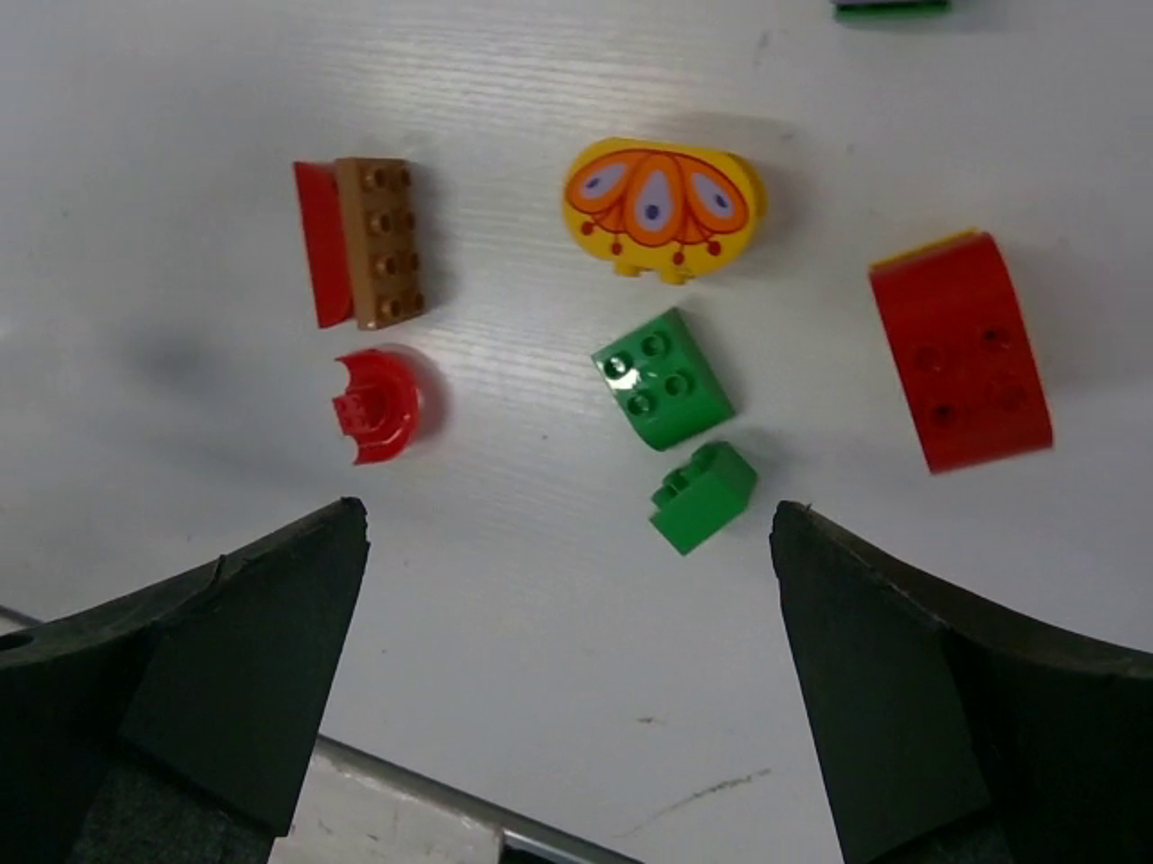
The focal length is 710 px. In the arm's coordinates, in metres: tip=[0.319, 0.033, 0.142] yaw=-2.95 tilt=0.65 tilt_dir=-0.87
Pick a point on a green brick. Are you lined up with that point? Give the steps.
Green brick: pixel (663, 378)
Going straight down, the gripper lands at: (689, 385)
Gap right in the picture ≈ -0.008 m
Gap up in the picture ≈ 0.003 m
Picture right, in the arm's axes = (cos(yaw), sin(yaw)) = (cos(-2.95), sin(-2.95)) = (-0.982, -0.190)
Picture up, in the arm's axes = (-sin(yaw), cos(yaw)) = (0.190, -0.982)
Move = gap right × picture right + gap up × picture up = -0.008 × (-0.982, -0.190) + 0.003 × (0.190, -0.982) = (0.008, -0.001) m
Goal = tip + move = (0.319, 0.033) + (0.008, -0.001) = (0.327, 0.032) m
Distance to move = √(0.008² + (-0.001)²) = 0.008 m
Lined up (within 0.02 m)? 0.008 < 0.02, so yes
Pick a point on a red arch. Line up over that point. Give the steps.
Red arch: pixel (379, 404)
Going straight down, the gripper lands at: (689, 385)
Gap right in the picture ≈ -0.137 m
Gap up in the picture ≈ -0.021 m
Picture right, in the arm's axes = (cos(yaw), sin(yaw)) = (cos(-2.95), sin(-2.95)) = (-0.982, -0.190)
Picture up, in the arm's axes = (-sin(yaw), cos(yaw)) = (0.190, -0.982)
Move = gap right × picture right + gap up × picture up = -0.137 × (-0.982, -0.190) + (-0.021) × (0.190, -0.982) = (0.131, 0.047) m
Goal = tip + move = (0.319, 0.033) + (0.131, 0.047) = (0.450, 0.080) m
Distance to move = √(0.131² + 0.047²) = 0.139 m
Lined up before moving (within 0.02 m)? 0.139 ≥ 0.02, so no
